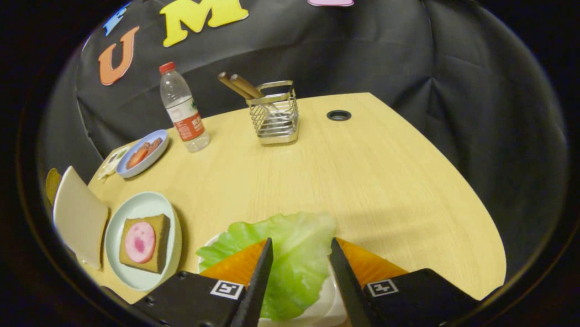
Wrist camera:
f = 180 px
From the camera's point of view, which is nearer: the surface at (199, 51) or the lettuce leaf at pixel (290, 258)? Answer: the lettuce leaf at pixel (290, 258)
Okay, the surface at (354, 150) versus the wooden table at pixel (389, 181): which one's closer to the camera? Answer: the wooden table at pixel (389, 181)
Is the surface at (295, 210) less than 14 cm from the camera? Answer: no
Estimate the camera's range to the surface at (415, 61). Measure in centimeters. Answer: about 48.7 cm
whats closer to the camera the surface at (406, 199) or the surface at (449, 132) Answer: the surface at (406, 199)
